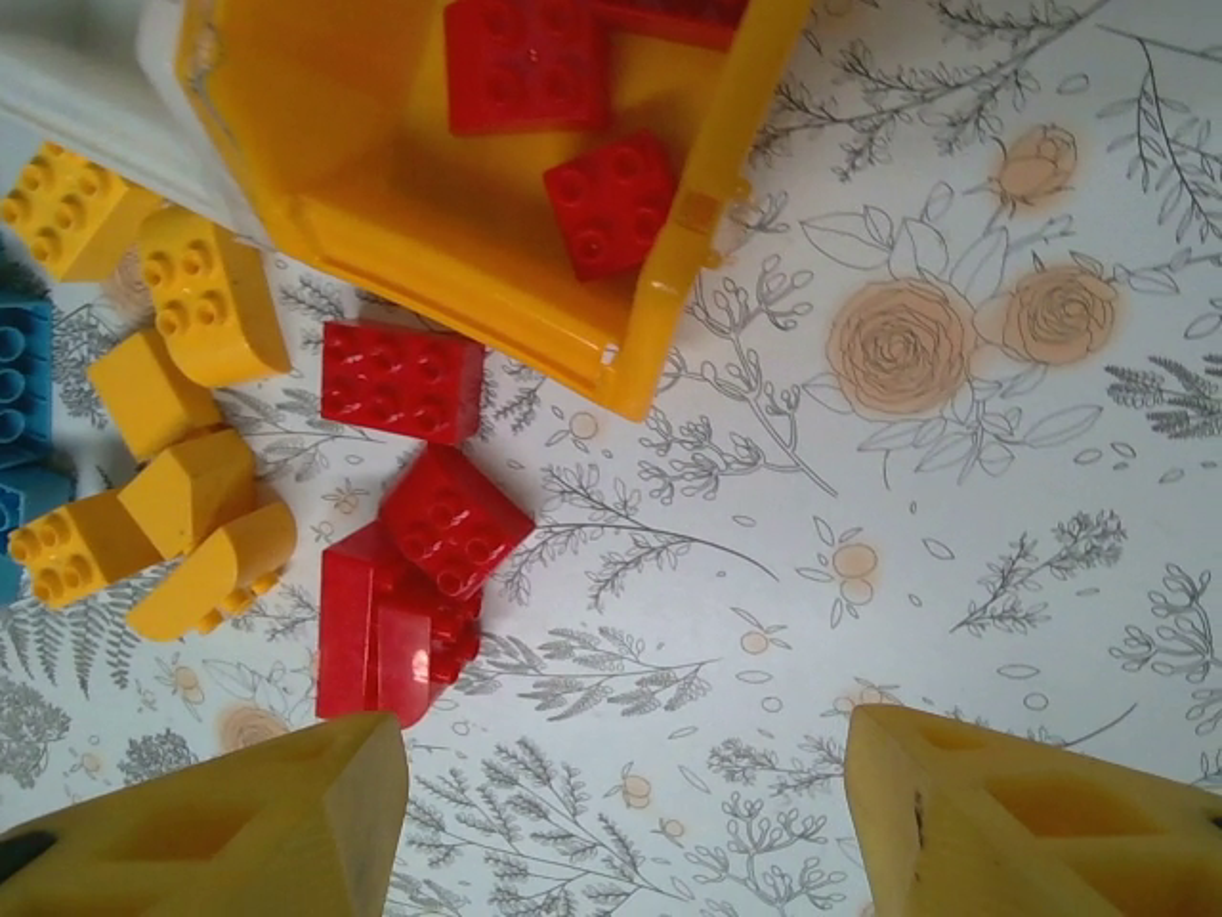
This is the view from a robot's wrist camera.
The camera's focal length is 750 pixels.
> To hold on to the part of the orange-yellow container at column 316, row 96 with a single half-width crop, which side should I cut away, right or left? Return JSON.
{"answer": "right"}
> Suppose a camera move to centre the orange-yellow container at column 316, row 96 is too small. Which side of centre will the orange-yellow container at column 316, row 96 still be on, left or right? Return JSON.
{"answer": "left"}
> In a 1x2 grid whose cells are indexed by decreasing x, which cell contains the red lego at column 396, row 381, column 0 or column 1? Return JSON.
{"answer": "column 1"}
